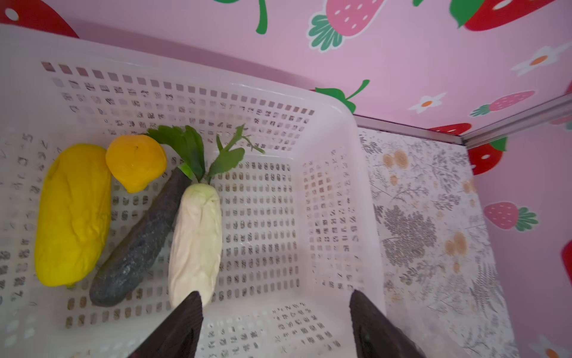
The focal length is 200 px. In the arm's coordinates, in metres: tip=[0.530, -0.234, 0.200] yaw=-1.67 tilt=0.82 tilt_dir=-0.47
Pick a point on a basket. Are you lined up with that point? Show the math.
Basket: pixel (84, 92)
Going straight down, the gripper lands at: (224, 270)
Gap right in the image ≈ -0.143 m
Gap up in the image ≈ 0.150 m
Image right, in the arm's axes = (cos(yaw), sin(yaw)) = (cos(-1.67), sin(-1.67)) = (-0.099, -0.995)
Image up, in the arm's axes = (-sin(yaw), cos(yaw)) = (0.995, -0.099)
Move = gap right × image right + gap up × image up = -0.143 × (-0.099, -0.995) + 0.150 × (0.995, -0.099) = (0.163, 0.127) m
Goal = tip + move = (0.530, -0.234) + (0.163, 0.127) = (0.693, -0.107) m
Distance to move = √(0.163² + 0.127²) = 0.207 m
Lined up (within 0.02 m)? 0.207 ≥ 0.02, so no
